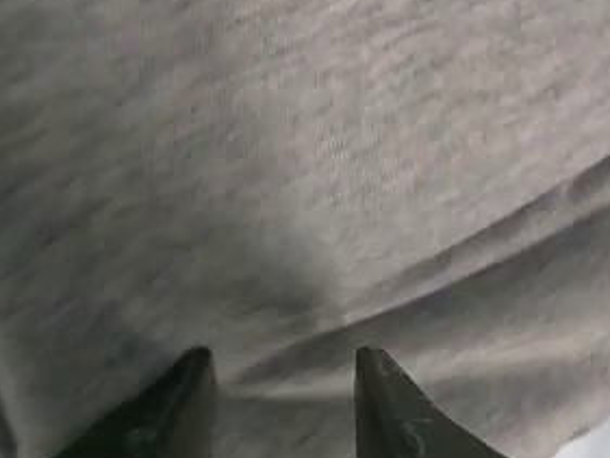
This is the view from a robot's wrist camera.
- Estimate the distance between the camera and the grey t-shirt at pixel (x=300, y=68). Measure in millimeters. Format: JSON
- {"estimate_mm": 125}
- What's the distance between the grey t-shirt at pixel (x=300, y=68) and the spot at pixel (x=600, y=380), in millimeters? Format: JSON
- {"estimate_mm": 124}
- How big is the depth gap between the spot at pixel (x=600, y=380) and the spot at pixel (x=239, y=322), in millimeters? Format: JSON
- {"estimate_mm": 69}
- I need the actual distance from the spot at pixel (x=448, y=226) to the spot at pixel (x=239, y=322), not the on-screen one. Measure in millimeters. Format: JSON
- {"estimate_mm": 45}
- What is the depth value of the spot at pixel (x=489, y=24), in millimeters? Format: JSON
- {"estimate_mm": 146}
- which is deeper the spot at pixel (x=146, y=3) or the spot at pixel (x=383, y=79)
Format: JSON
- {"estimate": "spot at pixel (x=383, y=79)"}
